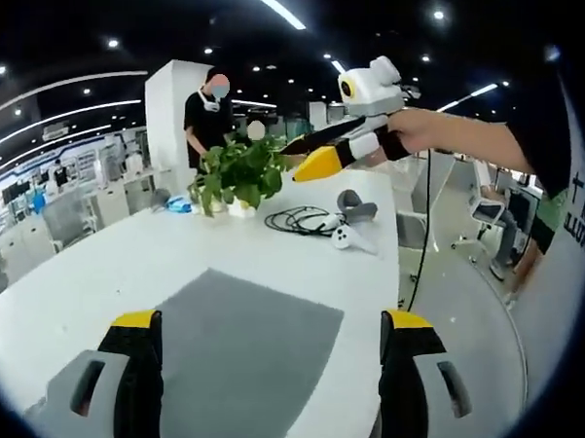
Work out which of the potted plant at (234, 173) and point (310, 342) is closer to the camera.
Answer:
point (310, 342)
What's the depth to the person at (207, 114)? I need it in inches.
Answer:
57.2 inches
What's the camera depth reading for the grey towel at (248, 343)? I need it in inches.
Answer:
11.4 inches
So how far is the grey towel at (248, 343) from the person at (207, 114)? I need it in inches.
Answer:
67.2 inches
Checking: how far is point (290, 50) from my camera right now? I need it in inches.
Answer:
113.5 inches
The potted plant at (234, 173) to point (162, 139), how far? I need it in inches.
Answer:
123.7 inches
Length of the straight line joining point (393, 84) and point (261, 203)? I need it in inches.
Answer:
30.2 inches
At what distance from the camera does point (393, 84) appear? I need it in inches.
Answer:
8.2 inches
